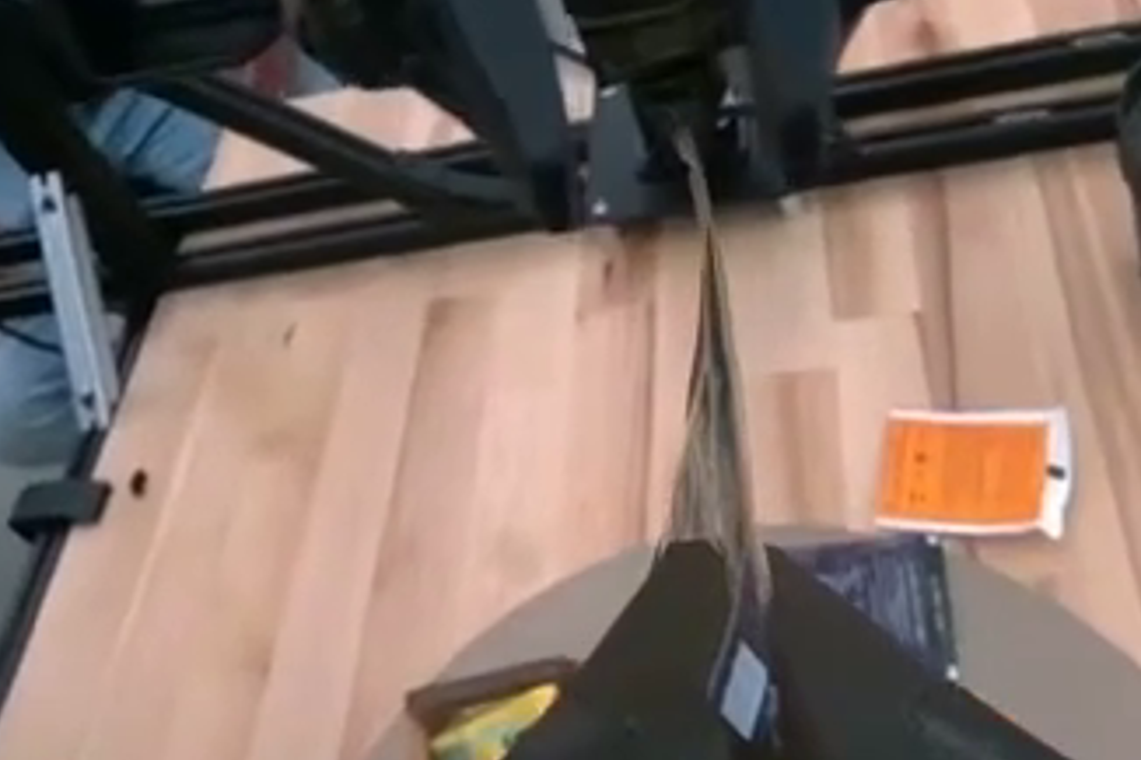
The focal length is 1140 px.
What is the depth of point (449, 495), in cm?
58.0
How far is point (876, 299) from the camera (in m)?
0.585
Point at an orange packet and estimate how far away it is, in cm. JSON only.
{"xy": [978, 467], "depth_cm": 50.6}
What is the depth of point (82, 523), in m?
0.631
